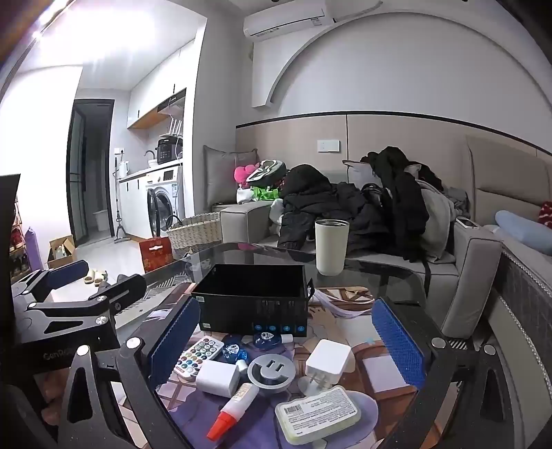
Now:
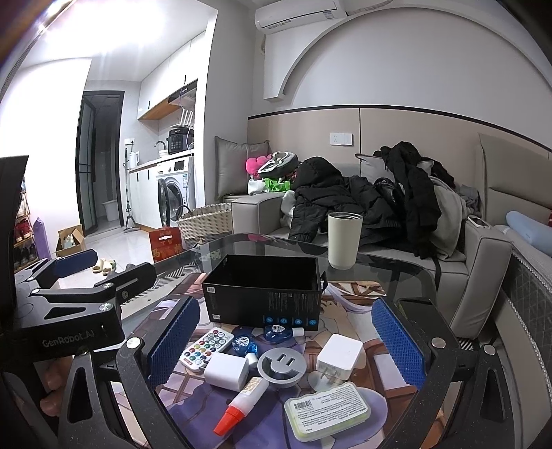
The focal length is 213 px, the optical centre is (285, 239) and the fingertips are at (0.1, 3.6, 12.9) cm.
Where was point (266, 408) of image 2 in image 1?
[257, 413]
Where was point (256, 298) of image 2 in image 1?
[245, 307]
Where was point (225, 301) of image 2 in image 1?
[214, 310]
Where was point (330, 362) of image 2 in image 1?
[319, 367]
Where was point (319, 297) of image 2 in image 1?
[306, 304]
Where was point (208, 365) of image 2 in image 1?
[200, 373]
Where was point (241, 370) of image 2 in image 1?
[231, 377]
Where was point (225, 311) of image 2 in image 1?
[215, 320]
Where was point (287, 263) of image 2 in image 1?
[276, 271]
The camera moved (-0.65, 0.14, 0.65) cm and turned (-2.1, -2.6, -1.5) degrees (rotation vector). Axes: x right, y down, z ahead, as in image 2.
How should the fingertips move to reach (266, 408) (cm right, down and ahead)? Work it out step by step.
In image 1: (257, 413)
Lens distortion: too large to triangulate
Depth by eye ≈ 17.3 cm
Right of the camera ≈ -2.1 cm
Down from the camera ≈ 18.0 cm
From the fingertips = (right, down, depth) − fingertips = (-2.1, 18.0, 17.3) − (0.1, 3.6, 12.9) = (-2.2, 14.4, 4.4) cm
Would the fingertips close on that exact spot? no
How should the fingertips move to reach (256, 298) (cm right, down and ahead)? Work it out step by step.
In image 1: (245, 307)
Lens distortion: small
With the camera's turn undone = (245, 307) rotated by (2.1, 2.6, 1.5) degrees = (254, 297)
Disparity in x = 254 − 256 = -2 px, too small to triangulate
Depth by eye ≈ 28.5 cm
Right of the camera ≈ -4.0 cm
Down from the camera ≈ 8.2 cm
From the fingertips = (right, down, depth) − fingertips = (-4.0, 8.2, 28.5) − (0.1, 3.6, 12.9) = (-4.1, 4.6, 15.6) cm
Would the fingertips close on that exact spot? no
